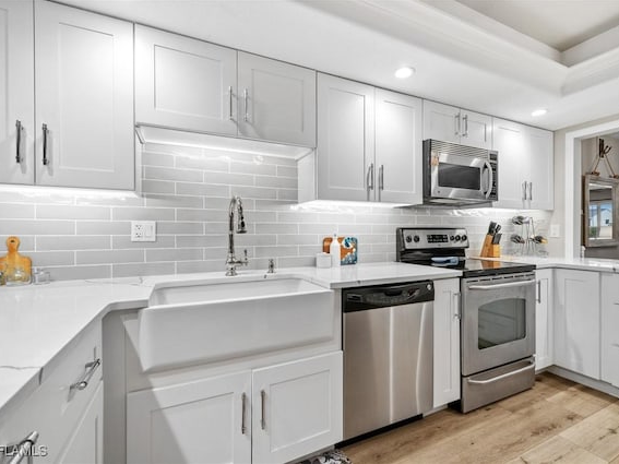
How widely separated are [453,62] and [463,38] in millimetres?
133

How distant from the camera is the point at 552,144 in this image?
3067 mm

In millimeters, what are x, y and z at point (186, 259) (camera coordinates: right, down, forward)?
(-742, 165, 1933)

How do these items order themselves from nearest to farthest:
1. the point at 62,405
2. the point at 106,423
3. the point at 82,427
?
the point at 62,405
the point at 82,427
the point at 106,423

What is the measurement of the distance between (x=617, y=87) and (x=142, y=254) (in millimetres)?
3355

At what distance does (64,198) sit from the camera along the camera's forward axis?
5.53 ft

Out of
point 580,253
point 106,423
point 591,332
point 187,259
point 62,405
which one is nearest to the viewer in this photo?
point 62,405

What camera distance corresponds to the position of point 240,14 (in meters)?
1.48

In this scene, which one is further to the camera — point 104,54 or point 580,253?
point 580,253

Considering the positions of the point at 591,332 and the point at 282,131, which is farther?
the point at 591,332

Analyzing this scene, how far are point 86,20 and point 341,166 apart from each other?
1447 millimetres

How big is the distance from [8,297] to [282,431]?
1.28m

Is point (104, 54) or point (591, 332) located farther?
point (591, 332)

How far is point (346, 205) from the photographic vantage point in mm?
2383

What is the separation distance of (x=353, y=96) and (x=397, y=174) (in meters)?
0.61

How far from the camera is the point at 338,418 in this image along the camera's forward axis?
5.34 feet

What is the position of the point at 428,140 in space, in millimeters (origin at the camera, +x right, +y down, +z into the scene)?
(892, -685, 2314)

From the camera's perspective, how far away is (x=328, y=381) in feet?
5.25

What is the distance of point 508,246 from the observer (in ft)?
10.5

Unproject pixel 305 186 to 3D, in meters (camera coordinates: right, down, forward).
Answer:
(-0.03, -0.31, 2.11)

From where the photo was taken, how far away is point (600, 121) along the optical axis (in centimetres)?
273

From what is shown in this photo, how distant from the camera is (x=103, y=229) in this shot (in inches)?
68.9

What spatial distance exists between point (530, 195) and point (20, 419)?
3.54 meters
